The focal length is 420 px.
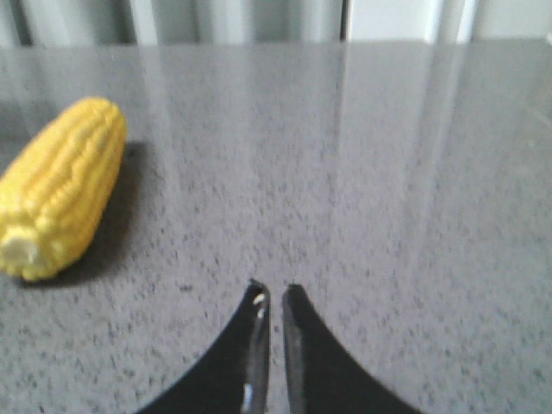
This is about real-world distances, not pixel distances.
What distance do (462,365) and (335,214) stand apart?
4.37 inches

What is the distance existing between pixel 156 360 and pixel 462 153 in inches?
10.42

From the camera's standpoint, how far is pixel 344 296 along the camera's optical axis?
0.652 ft

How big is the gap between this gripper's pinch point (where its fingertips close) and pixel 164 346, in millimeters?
80

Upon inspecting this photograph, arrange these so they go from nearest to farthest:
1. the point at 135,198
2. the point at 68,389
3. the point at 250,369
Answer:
the point at 250,369 → the point at 68,389 → the point at 135,198

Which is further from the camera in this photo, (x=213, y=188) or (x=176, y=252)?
(x=213, y=188)

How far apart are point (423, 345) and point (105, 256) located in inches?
6.31

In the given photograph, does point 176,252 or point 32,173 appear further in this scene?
point 176,252

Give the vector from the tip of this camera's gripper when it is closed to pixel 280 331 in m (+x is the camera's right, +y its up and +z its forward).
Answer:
(0.000, -0.025, 0.063)

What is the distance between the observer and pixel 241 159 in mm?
316

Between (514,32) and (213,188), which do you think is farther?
(514,32)

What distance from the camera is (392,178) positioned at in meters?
0.29

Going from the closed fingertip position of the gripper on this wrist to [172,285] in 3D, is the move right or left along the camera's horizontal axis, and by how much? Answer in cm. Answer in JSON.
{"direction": "left", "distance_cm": 5.2}

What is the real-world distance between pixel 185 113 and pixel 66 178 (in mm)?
205

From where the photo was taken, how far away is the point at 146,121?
0.38 meters

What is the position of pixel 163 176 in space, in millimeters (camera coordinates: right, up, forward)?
(-81, 15, 294)

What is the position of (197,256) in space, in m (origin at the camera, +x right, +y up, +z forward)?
(-0.043, -0.031, 0.222)

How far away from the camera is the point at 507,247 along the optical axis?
23.0 cm

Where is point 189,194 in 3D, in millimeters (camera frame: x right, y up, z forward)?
(-58, 2, 274)

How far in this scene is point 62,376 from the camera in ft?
0.53

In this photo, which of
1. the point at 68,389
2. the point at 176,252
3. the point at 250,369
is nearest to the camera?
the point at 250,369

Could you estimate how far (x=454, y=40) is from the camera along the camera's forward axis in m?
0.65

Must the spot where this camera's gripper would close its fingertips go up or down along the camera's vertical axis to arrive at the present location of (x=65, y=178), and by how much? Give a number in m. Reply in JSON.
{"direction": "up", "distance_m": 0.041}

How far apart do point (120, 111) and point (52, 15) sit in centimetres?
38.4

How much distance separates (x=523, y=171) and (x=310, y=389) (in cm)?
28.3

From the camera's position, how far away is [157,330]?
0.595 feet

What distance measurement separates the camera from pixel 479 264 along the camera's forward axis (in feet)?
0.72
